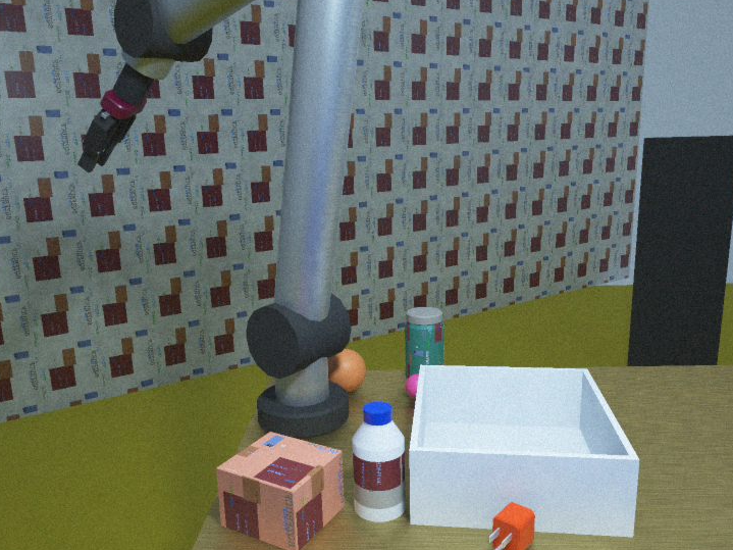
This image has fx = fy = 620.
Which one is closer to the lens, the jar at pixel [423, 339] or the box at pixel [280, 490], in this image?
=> the box
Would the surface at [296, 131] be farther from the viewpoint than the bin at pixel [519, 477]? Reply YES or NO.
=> YES
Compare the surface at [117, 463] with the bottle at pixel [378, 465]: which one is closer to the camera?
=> the bottle at pixel [378, 465]
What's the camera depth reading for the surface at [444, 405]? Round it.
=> 84 cm
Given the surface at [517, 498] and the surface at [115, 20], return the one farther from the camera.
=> the surface at [115, 20]
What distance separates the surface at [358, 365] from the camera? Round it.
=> 94 cm
